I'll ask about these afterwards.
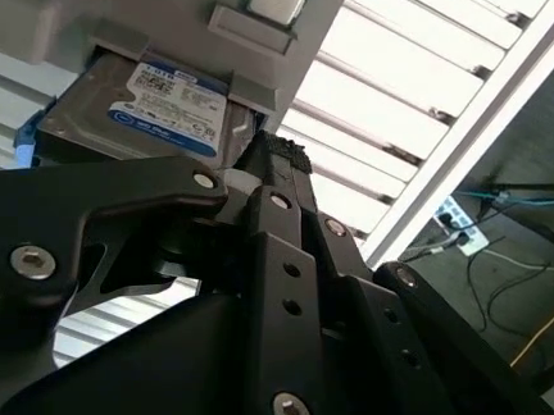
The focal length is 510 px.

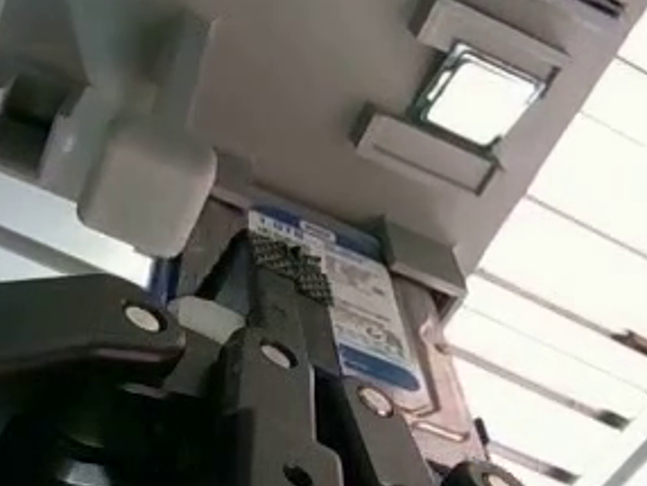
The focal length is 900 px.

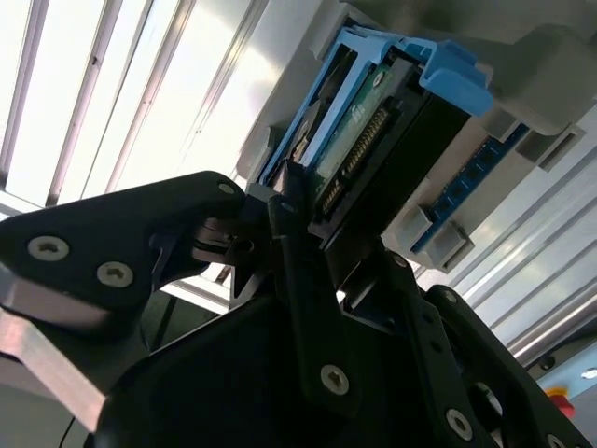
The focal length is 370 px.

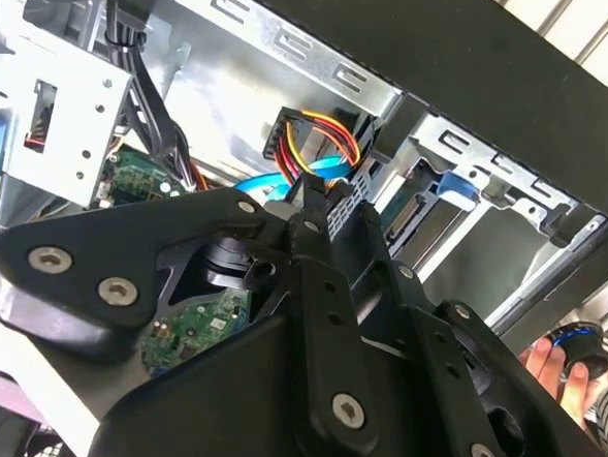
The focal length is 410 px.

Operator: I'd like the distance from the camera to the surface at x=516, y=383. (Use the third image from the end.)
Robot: 0.44 m
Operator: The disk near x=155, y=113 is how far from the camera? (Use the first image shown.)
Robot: 0.27 m
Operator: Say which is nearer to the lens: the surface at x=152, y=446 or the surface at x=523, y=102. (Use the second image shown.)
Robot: the surface at x=152, y=446
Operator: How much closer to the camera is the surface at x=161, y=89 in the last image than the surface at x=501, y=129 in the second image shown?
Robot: 0.12 m
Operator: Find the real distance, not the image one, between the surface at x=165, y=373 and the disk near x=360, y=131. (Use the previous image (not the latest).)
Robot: 0.09 m
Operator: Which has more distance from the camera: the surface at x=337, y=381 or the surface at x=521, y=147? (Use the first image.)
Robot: the surface at x=521, y=147
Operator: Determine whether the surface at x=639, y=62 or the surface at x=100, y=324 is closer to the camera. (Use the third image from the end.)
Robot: the surface at x=100, y=324
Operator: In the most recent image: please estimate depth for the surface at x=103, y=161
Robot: 0.16 m
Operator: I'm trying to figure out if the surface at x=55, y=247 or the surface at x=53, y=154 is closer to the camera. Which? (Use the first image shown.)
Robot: the surface at x=55, y=247
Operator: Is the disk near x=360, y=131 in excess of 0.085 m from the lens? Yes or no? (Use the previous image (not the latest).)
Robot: yes
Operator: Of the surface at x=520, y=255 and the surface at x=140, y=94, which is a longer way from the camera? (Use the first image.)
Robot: the surface at x=520, y=255
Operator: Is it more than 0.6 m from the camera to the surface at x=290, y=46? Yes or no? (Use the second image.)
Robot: no
